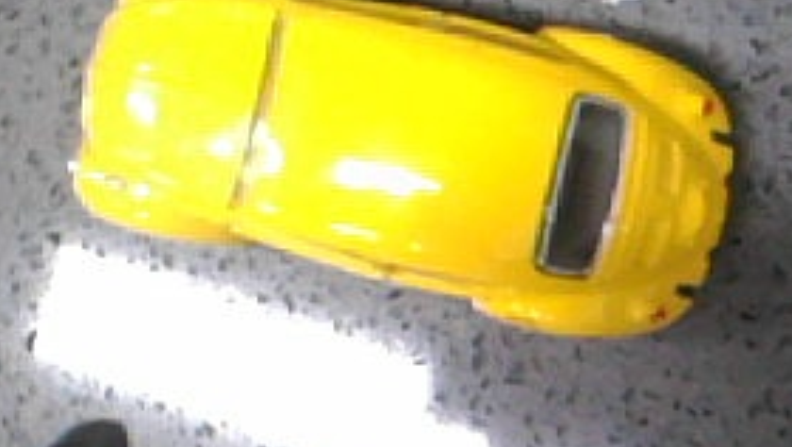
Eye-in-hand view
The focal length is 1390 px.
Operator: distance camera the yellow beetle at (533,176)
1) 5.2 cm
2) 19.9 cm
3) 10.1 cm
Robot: 2
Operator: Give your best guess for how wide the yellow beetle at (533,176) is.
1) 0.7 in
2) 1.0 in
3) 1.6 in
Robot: 3
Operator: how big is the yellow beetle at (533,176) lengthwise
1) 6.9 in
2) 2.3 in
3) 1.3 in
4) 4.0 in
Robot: 4
